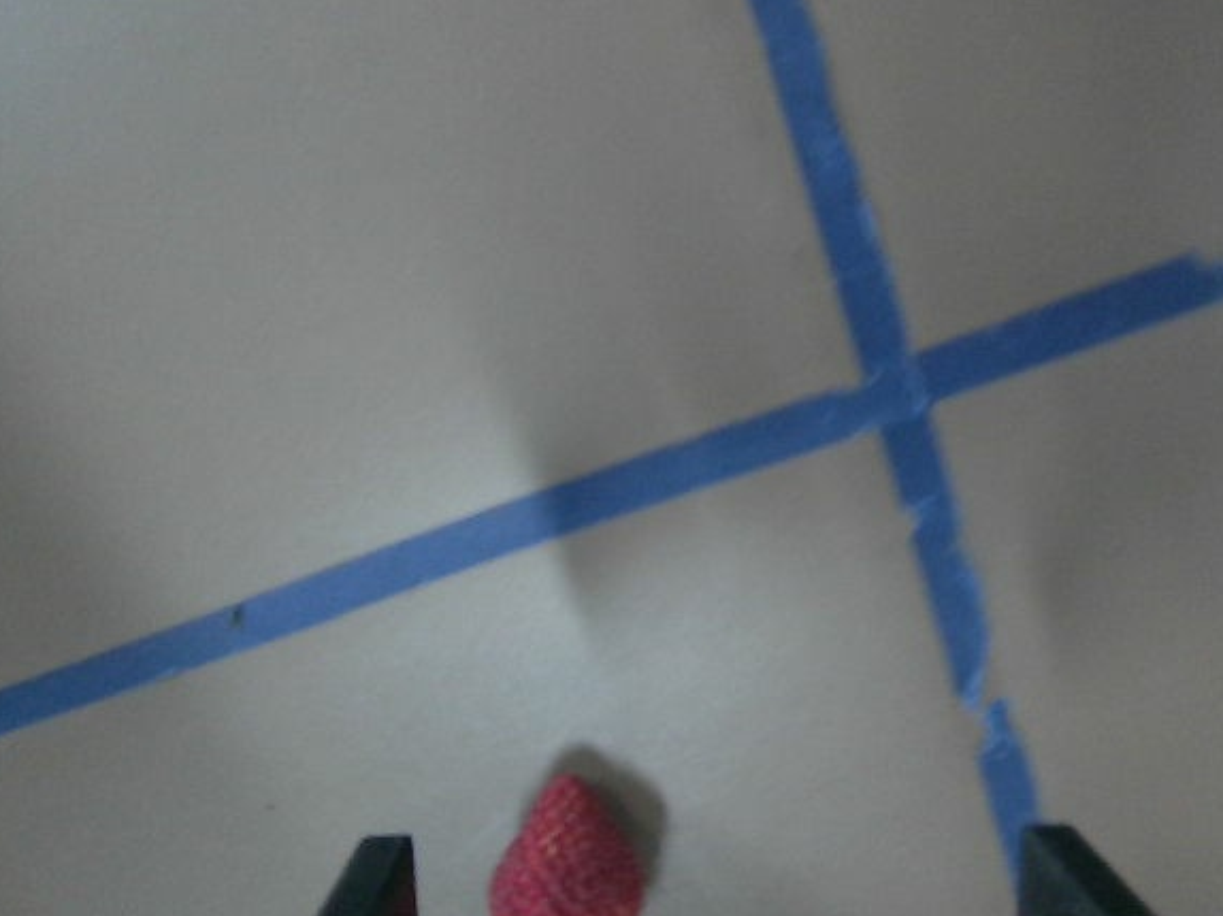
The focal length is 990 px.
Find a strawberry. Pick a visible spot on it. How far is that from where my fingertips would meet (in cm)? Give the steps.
Where the fingertips would meet: at (710, 851), depth ≈ 16.0 cm
Strawberry: at (569, 876), depth ≈ 22.0 cm
Ahead = object depth − fingertip depth = 22.0 − 16.0 = 6.0 cm
Right of the fingertips ≈ -2.7 cm
Down from the fingertips ≈ 2.7 cm
Total distance = √(ahead² + right² + down²) = √(6.0² + (-2.7)² + 2.7²) = 7.1 cm
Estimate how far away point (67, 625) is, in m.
0.22
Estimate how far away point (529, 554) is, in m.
0.21
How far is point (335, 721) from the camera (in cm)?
22.3
